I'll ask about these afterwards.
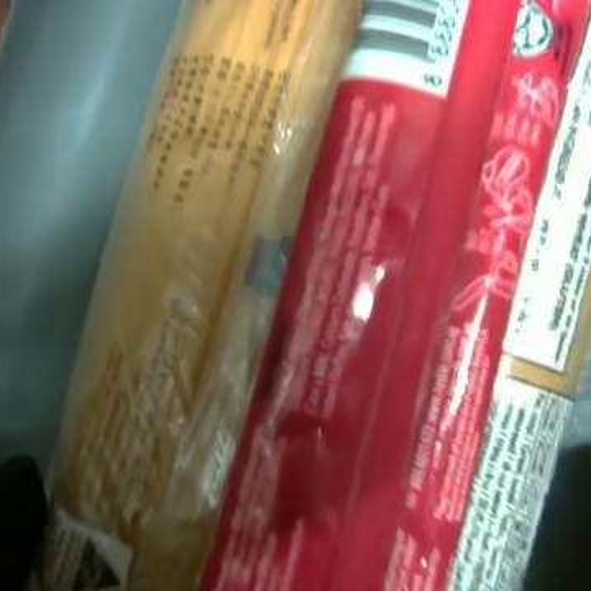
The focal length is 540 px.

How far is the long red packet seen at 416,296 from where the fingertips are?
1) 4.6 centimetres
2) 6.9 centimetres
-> 1) 4.6 centimetres
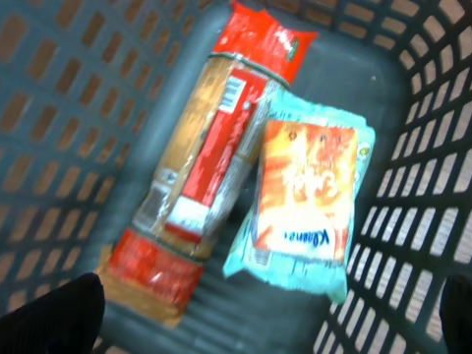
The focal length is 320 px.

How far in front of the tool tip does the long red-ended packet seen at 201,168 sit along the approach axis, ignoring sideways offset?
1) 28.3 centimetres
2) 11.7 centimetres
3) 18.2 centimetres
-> 3) 18.2 centimetres
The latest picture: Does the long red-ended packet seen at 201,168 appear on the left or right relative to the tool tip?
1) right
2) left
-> 2) left
